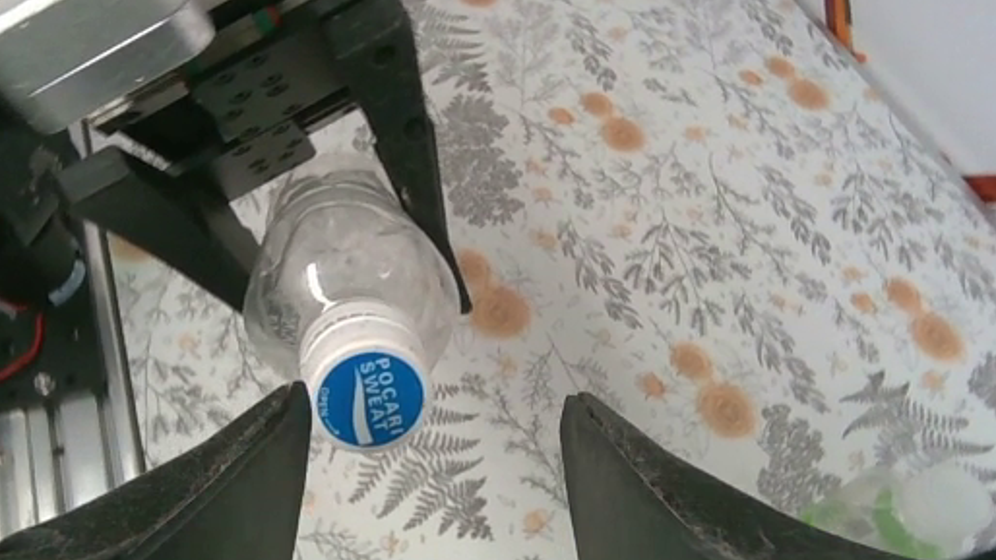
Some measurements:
Prompt: In this image, should the gripper shift left or right to widen the gap between itself and the blue label?
Response: right

Prompt: left or right: gripper position relative to the white cap at x=363, y=349 in the image?
Response: right

